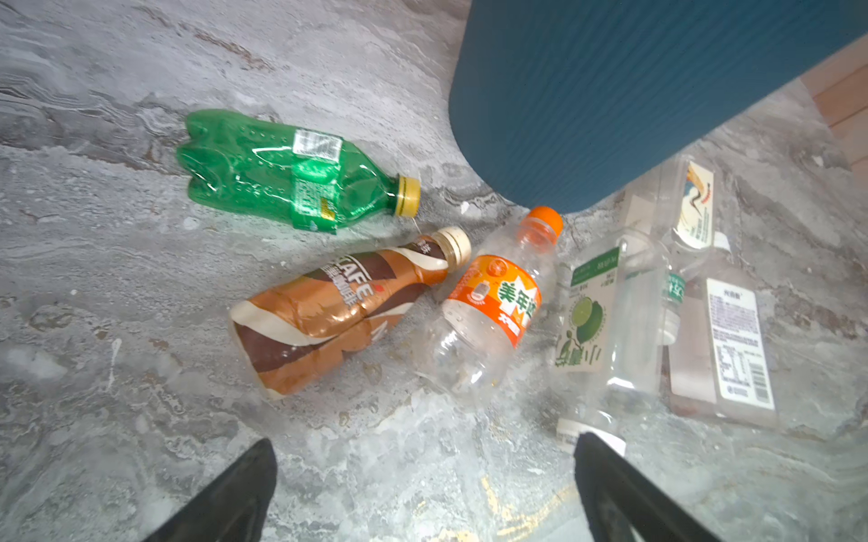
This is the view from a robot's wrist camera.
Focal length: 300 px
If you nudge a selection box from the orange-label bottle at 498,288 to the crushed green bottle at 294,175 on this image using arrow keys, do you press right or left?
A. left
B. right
A
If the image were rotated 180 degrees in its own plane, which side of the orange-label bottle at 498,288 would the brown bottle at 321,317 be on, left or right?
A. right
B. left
A
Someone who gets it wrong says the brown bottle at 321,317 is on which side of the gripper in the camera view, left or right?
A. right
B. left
A
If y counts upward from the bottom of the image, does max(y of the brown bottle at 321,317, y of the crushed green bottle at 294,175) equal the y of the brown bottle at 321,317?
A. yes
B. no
B
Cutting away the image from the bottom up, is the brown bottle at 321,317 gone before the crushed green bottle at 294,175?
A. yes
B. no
A
